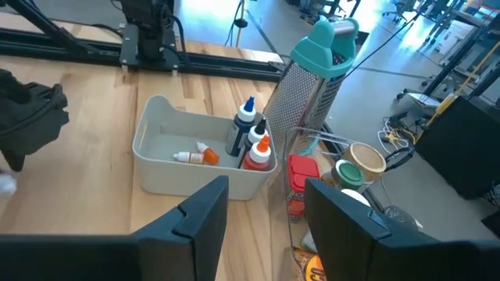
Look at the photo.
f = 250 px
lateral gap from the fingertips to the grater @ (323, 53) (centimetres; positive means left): -10
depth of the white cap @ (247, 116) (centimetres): 40
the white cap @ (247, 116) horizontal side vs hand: left
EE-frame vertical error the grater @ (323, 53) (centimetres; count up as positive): +5
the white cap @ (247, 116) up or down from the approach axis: down
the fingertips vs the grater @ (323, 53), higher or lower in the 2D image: lower
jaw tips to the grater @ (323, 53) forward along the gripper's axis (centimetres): 30
